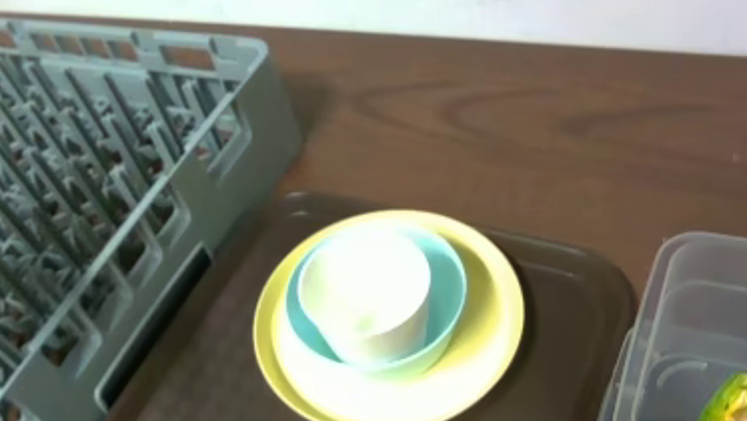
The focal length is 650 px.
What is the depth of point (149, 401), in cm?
47.8
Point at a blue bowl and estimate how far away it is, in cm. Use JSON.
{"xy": [447, 297], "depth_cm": 40.6}
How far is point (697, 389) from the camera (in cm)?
37.6
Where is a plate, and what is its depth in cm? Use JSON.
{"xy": [349, 401], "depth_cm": 42.9}
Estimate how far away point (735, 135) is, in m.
0.477
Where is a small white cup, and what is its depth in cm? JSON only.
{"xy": [367, 271], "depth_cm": 38.0}
